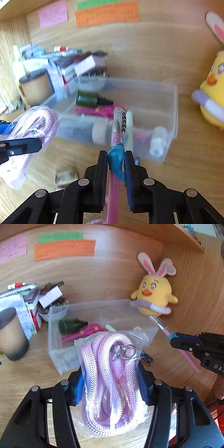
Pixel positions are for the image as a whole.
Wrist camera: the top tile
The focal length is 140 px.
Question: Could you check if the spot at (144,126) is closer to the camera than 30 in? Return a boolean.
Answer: True

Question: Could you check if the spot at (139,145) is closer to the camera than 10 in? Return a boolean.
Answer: True

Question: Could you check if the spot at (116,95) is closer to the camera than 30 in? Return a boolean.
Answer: True

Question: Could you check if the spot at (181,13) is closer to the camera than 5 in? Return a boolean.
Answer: False

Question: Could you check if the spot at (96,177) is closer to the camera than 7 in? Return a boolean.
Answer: True

